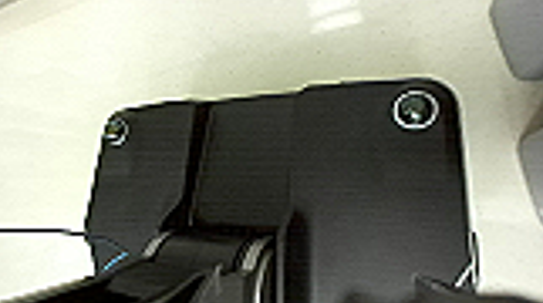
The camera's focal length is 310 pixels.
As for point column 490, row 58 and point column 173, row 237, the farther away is point column 490, row 58.
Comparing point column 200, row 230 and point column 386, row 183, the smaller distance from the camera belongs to point column 386, row 183.
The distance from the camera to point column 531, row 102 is 60 centimetres.
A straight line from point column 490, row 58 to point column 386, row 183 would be 46 centimetres long.
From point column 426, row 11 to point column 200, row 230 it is 69 centimetres.
